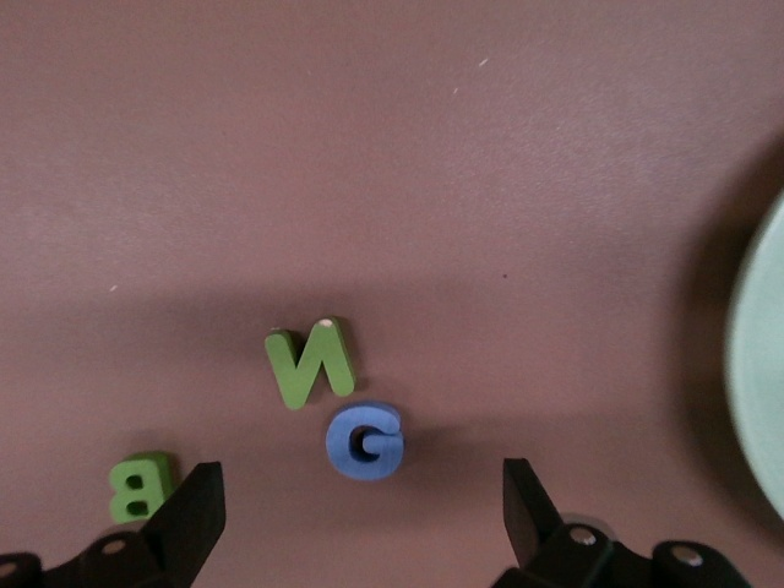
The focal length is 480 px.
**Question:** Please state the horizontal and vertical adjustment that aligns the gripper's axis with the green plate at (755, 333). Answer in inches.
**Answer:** It's 5.5 inches right and 1.8 inches up in the gripper's frame.

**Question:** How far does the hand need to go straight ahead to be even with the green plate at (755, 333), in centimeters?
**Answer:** The green plate at (755, 333) is 0.8 centimeters ahead.

